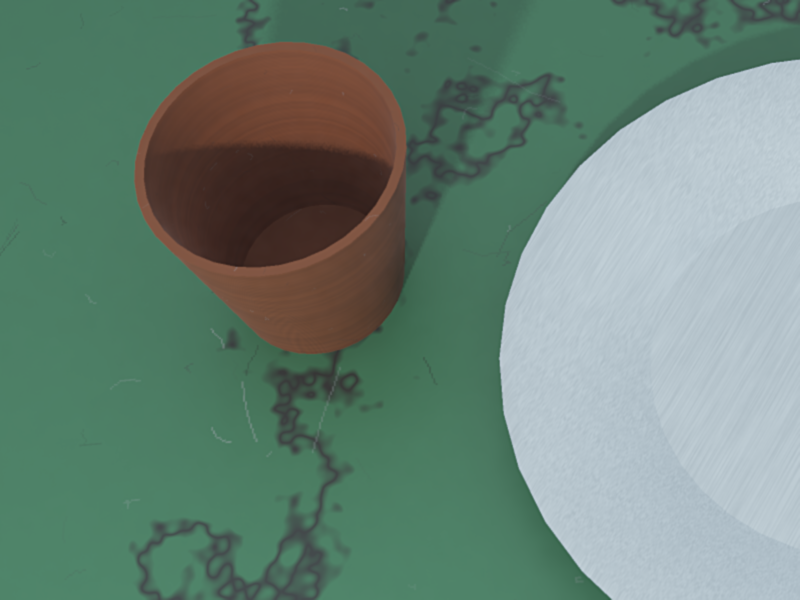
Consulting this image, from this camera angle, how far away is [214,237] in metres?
0.55

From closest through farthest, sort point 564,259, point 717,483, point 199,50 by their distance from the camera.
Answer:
point 717,483
point 564,259
point 199,50

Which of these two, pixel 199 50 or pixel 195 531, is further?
pixel 199 50

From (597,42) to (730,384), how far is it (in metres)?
0.14

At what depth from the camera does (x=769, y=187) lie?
0.55 meters

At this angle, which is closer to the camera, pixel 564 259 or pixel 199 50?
pixel 564 259

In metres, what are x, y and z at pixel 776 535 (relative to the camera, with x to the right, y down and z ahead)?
(0.113, 0.071, 0.494)

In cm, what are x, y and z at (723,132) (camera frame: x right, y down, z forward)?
(10.8, -5.6, 55.2)

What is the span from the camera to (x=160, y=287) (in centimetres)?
57.5

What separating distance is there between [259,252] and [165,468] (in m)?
0.08

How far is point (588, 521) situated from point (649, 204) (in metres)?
0.11

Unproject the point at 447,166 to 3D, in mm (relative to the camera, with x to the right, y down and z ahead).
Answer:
(17, -47, 580)

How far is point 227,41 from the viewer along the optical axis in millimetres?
622

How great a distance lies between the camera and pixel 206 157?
537 mm

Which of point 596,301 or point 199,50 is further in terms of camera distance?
point 199,50

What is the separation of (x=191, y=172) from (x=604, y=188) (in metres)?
0.14

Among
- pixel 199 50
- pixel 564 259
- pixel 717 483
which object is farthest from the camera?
pixel 199 50

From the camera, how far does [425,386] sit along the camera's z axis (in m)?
0.54

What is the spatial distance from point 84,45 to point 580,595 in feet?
0.95

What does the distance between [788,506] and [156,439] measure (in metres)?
0.20

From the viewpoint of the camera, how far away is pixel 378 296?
20.93 inches

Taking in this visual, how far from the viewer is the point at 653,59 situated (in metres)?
0.59

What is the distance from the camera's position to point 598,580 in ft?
1.58
